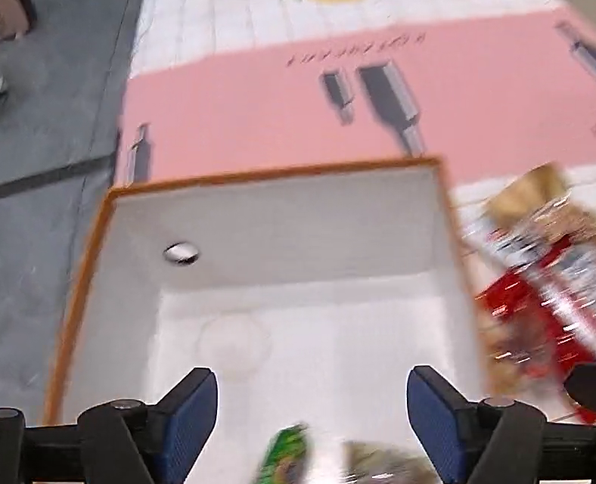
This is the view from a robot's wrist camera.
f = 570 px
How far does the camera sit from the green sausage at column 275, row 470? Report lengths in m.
about 0.307 meters
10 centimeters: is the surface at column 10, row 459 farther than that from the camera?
no
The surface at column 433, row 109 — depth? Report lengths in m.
about 0.540 meters
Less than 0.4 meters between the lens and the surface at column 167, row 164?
no
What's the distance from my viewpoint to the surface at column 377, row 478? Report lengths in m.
about 0.277 meters
